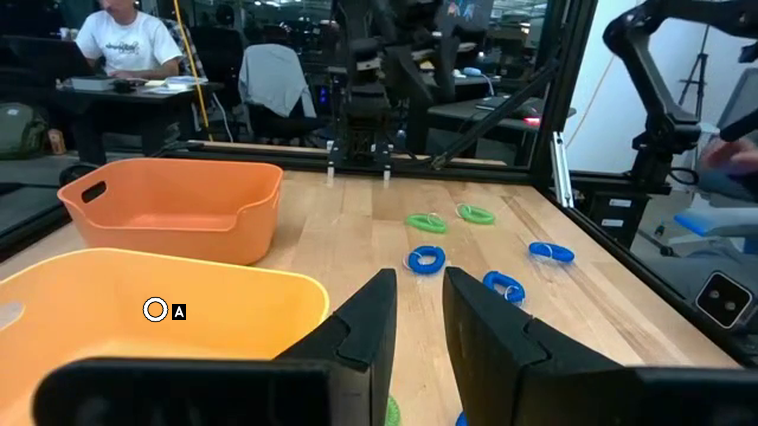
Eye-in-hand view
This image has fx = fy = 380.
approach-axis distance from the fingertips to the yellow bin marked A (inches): 5.8
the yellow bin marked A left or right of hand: left
